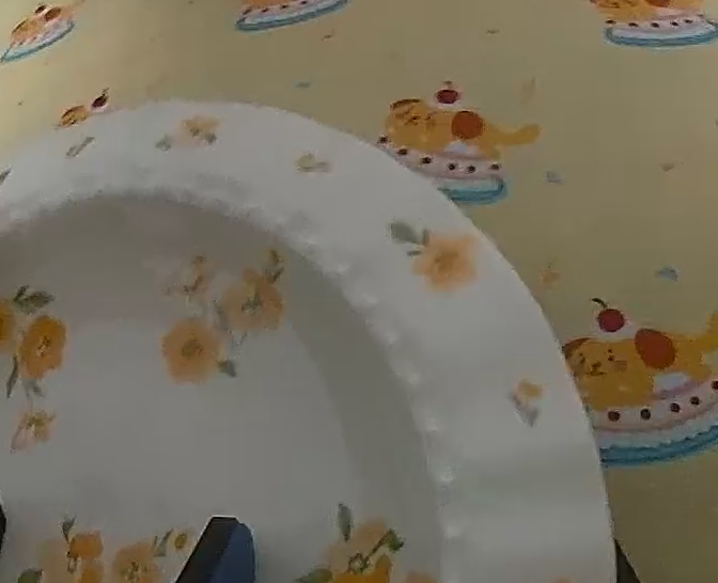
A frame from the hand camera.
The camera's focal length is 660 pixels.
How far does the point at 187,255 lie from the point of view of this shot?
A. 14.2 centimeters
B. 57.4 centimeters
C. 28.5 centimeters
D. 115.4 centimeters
A
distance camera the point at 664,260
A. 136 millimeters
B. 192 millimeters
A
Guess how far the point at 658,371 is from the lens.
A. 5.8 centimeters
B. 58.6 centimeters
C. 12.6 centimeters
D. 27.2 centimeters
C
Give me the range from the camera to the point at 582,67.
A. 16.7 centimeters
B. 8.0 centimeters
A
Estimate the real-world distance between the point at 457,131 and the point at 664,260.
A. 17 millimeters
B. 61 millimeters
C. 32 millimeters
B
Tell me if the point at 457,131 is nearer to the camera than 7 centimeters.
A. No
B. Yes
A
